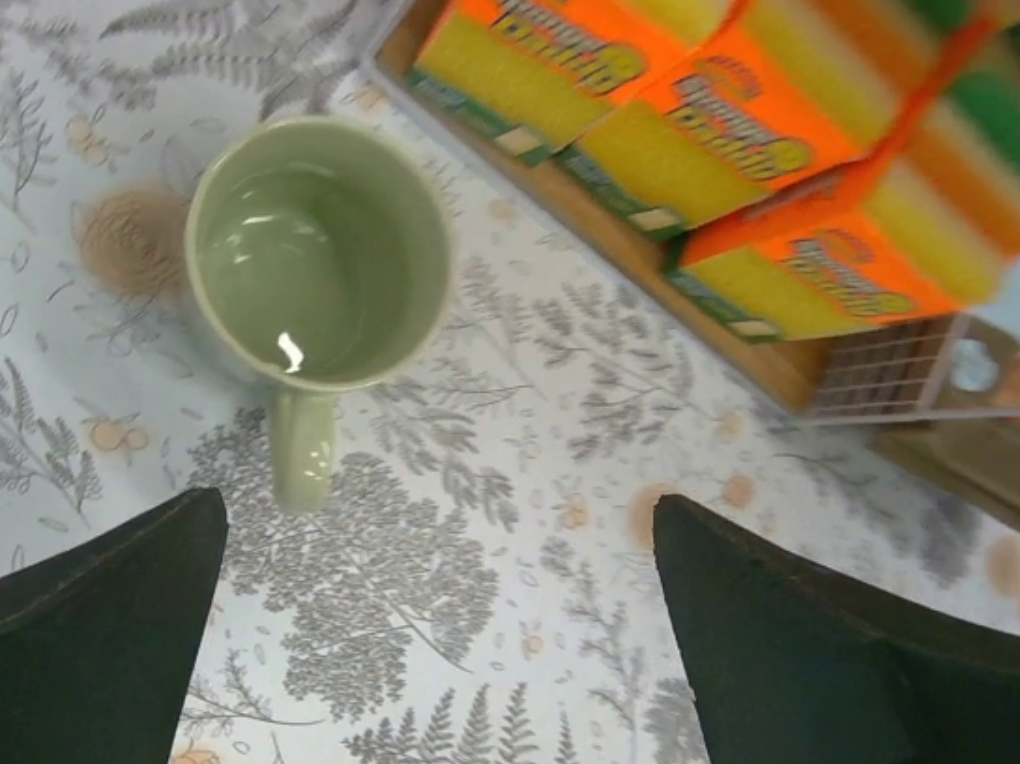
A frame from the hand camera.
The handle @ (302, 416) is approximately 0.021 metres in width.
Tip to tip, the handle @ (302, 416) measures about 0.040 metres.
Of the green mug @ (319, 246) and the handle @ (302, 416), the one nearer the lens is the handle.
